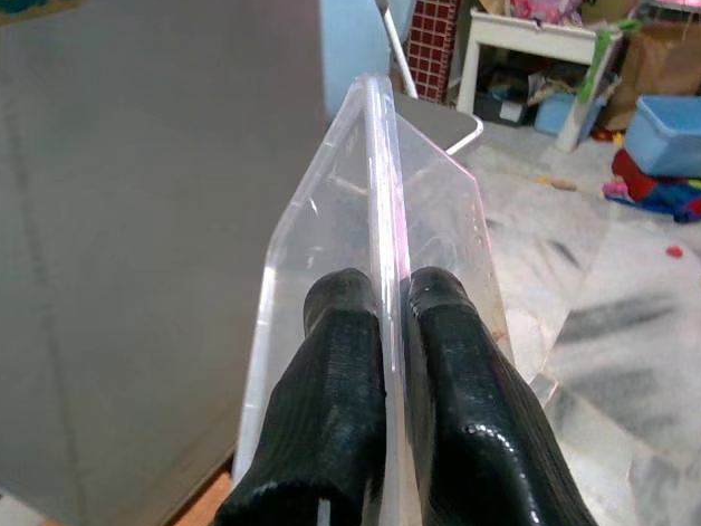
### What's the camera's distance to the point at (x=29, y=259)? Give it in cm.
31.3 centimetres

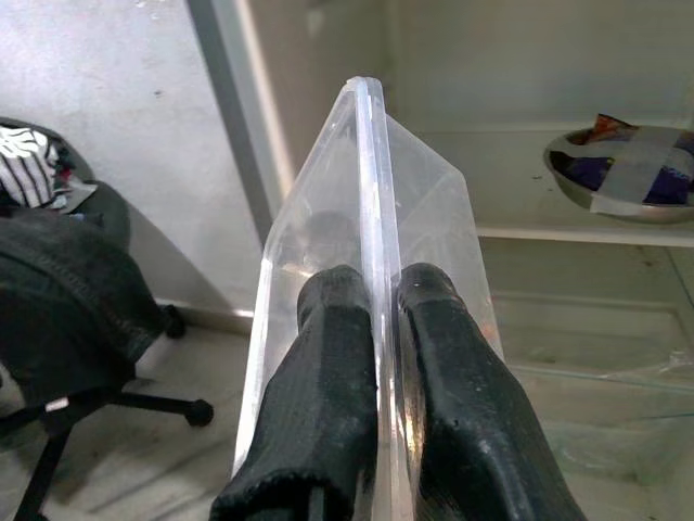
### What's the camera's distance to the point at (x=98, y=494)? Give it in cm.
88.2 centimetres

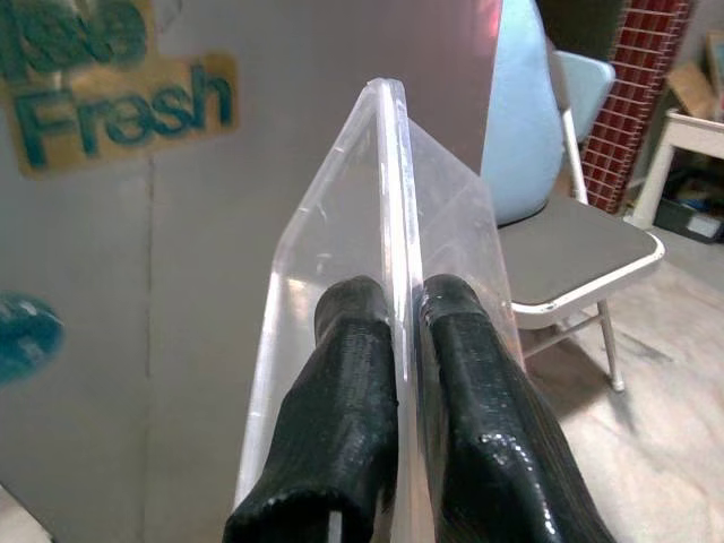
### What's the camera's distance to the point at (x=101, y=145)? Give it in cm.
23.9 centimetres

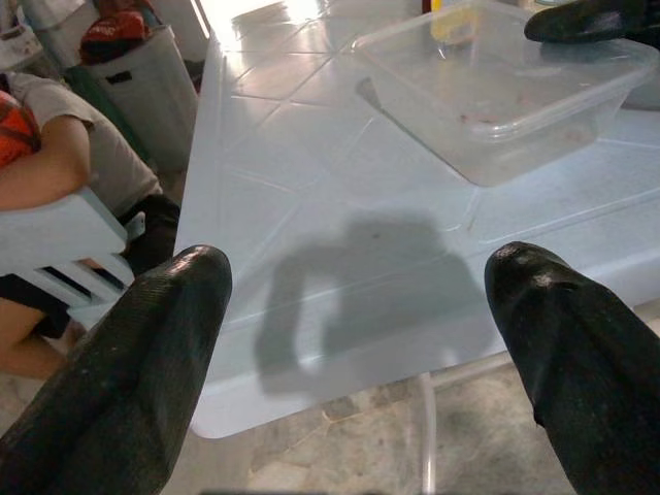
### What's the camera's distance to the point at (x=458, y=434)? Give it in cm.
83.1 centimetres

